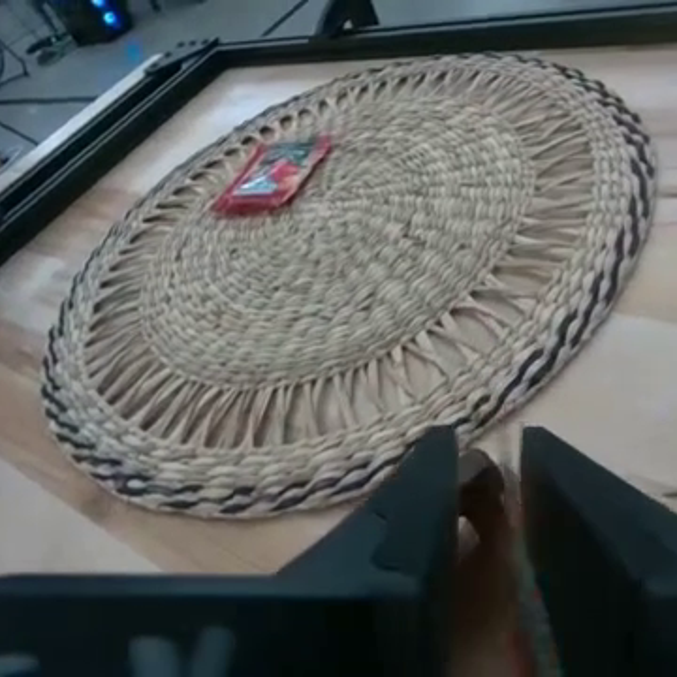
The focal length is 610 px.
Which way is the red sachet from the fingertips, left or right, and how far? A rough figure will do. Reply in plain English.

The left/right gap between the gripper fingers and the red sachet measures 4 inches to the left.

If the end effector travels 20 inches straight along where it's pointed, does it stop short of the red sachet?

No

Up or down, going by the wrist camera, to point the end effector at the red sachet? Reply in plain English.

To point straight at the red sachet, the robot's hand shifts in its camera picture up.

